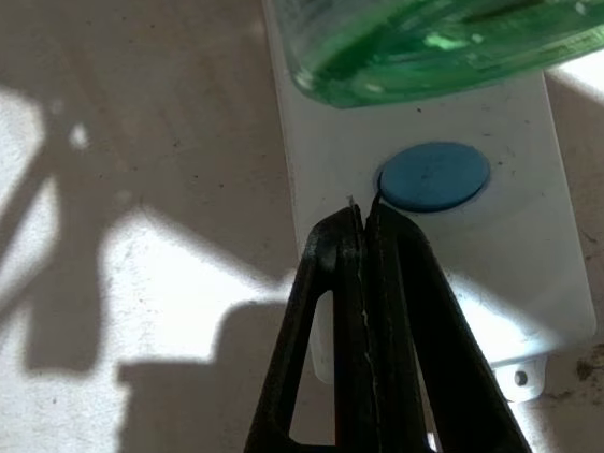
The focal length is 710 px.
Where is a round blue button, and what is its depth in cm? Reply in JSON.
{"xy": [427, 177], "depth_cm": 13.6}
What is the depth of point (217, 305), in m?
0.170
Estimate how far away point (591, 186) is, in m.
0.169
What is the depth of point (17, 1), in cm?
17.9
